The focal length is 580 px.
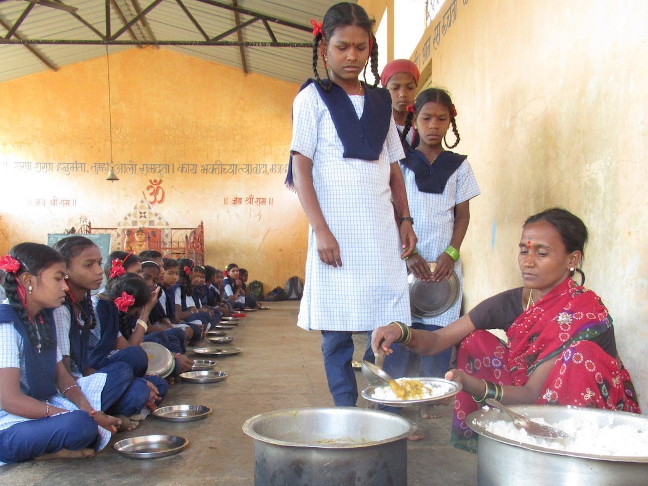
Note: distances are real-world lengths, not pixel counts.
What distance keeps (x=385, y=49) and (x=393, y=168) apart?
20.4 ft

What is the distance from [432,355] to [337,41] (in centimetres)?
128

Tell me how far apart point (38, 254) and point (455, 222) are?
1.97 m

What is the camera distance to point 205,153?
14632 millimetres

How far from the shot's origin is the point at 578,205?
2.58 metres

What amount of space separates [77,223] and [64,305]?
40.8 ft

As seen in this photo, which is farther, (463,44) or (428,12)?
(428,12)

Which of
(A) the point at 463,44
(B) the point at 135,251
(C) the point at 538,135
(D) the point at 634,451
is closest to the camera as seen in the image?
(D) the point at 634,451

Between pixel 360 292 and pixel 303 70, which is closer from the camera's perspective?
pixel 360 292

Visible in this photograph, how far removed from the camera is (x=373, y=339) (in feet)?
6.24

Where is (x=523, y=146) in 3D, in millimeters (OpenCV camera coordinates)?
(1132, -547, 3298)

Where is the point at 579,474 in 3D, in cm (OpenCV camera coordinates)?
(54, 49, 123)

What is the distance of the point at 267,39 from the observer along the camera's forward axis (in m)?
12.5

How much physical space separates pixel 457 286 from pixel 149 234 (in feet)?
37.1

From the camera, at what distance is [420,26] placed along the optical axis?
21.4 ft

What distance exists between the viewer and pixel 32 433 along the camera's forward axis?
7.43ft

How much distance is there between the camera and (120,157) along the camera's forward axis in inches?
572

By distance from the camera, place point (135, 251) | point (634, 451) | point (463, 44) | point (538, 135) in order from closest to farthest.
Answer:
point (634, 451) → point (538, 135) → point (463, 44) → point (135, 251)

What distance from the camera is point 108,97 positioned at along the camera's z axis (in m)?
14.6

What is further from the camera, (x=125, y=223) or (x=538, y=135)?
(x=125, y=223)

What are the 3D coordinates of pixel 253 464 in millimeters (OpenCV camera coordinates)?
(-277, 871, 2297)

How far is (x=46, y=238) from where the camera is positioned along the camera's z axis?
559 inches

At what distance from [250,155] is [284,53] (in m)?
2.91
